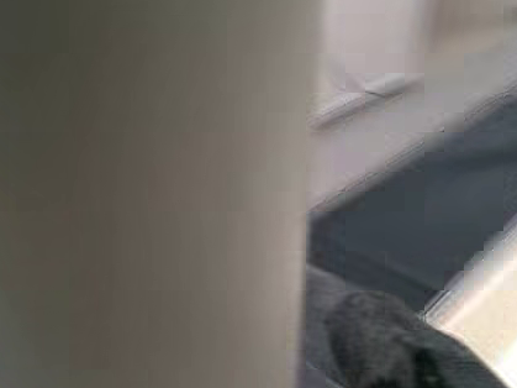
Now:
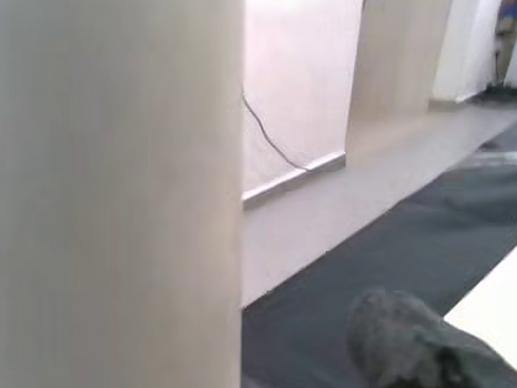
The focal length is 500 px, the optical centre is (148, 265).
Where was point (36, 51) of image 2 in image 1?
out of view
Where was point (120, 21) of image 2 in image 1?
out of view
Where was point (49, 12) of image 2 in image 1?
out of view
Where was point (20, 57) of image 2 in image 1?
out of view
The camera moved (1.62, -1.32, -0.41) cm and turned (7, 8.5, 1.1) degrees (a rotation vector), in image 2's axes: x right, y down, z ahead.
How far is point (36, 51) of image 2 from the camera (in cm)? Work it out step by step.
Match in image 1: out of view, so can't triangulate
Estimated depth ≈ 3.8 cm
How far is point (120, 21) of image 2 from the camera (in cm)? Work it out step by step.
Match in image 1: out of view, so can't triangulate
Estimated depth ≈ 3.9 cm
